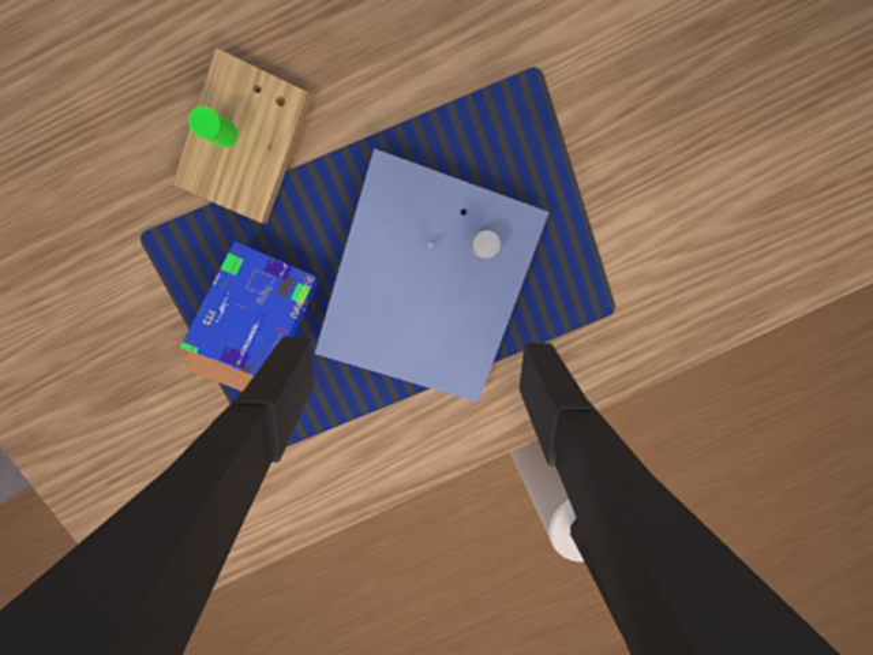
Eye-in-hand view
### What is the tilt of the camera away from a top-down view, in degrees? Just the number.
13

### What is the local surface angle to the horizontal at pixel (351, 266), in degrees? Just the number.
0

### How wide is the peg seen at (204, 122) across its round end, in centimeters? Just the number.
2.4

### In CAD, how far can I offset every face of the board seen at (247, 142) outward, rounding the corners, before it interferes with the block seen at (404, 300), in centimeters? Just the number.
7.3

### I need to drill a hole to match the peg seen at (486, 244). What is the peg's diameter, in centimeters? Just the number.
2.4

